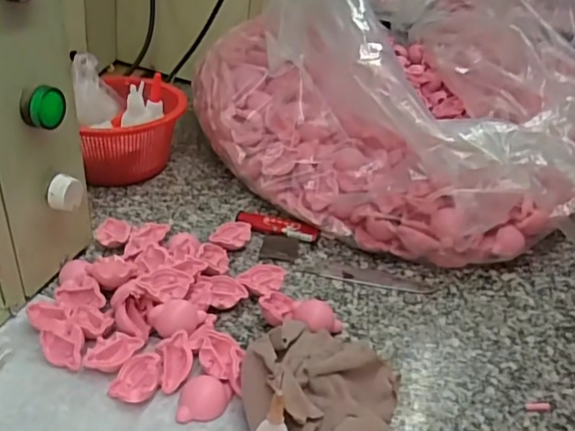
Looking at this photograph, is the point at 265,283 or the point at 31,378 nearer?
the point at 31,378

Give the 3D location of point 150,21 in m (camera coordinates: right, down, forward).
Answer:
(-0.184, -0.259, 0.749)

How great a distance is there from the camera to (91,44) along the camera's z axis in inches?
31.32

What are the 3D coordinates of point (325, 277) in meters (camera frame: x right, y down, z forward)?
(0.030, 0.051, 0.464)

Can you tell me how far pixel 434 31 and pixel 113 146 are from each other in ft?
1.542

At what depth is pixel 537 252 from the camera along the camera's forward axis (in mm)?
514

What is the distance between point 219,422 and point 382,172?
0.259 meters

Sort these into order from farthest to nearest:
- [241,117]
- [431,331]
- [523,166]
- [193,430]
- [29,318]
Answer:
[241,117] → [523,166] → [431,331] → [29,318] → [193,430]

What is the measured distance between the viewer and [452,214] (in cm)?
47.8

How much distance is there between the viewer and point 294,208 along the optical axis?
1.646ft

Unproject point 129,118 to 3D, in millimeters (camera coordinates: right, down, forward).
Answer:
(-152, -93, 533)

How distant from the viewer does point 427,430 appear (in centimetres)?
34.8

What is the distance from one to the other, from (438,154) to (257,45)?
25.6cm

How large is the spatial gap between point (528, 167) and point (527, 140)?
3.0 cm

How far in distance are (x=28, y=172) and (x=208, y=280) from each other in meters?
0.147

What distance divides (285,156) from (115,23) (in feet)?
1.378

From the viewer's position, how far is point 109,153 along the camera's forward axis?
0.530 metres

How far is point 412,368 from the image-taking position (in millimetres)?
390

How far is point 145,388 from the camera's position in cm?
33.3

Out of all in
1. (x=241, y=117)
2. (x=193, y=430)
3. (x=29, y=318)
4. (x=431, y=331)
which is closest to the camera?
(x=193, y=430)

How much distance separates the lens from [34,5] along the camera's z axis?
1.102 feet

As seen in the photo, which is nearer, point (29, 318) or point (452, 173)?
point (29, 318)

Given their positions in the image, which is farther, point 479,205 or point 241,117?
point 241,117
